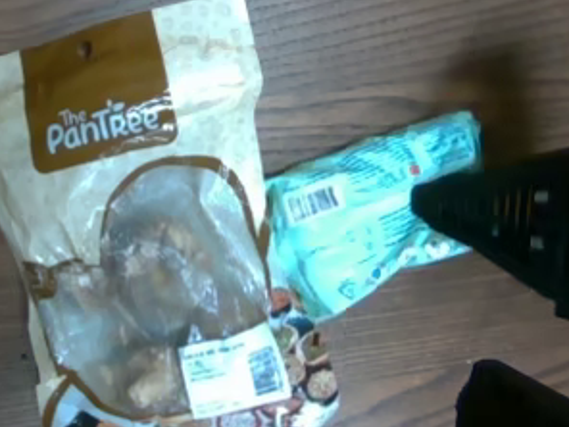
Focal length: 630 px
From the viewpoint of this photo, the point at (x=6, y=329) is 0.311 m away.
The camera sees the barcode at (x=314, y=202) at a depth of 0.328 m.
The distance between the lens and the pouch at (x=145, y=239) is 0.295 m.
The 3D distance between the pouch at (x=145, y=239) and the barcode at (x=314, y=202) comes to 0.089 m.
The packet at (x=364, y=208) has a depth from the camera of 0.334 m.
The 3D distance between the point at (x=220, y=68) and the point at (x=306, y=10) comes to 0.071 m.
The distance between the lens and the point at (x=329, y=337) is 0.365 m.
